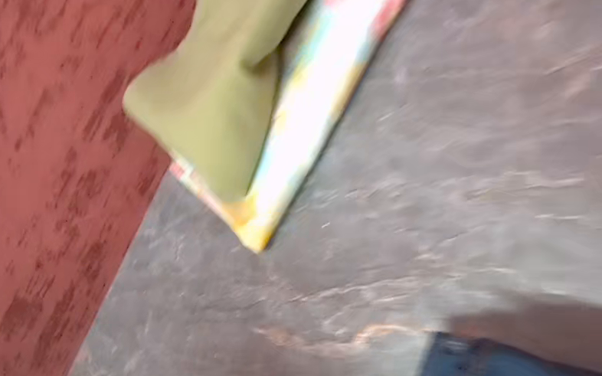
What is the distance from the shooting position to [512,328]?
27.2 centimetres

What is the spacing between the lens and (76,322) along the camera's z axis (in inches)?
23.60

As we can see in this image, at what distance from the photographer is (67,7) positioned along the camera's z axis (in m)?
0.55

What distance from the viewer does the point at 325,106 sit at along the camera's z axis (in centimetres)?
41.6

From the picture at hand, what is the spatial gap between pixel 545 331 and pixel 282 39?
0.29 metres

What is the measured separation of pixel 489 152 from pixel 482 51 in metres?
0.08

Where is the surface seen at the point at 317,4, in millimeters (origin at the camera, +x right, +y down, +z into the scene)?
(17, -137, 439)

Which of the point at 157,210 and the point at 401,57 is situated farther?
the point at 157,210

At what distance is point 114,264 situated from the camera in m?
0.62

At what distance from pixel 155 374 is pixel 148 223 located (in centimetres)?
15.1

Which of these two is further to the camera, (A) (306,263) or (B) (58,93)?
(B) (58,93)

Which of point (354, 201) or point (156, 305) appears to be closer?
point (354, 201)

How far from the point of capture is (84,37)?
565 millimetres

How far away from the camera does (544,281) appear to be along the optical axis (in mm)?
271

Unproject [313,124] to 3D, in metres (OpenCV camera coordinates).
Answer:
(0.013, -0.045, 0.416)

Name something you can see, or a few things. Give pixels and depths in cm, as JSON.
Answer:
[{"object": "floral skirt", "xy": [335, 67], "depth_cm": 41.5}, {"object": "olive-green skirt", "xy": [247, 60], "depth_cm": 41.0}]

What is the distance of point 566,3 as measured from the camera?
33.8cm

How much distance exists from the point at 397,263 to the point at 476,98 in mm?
121
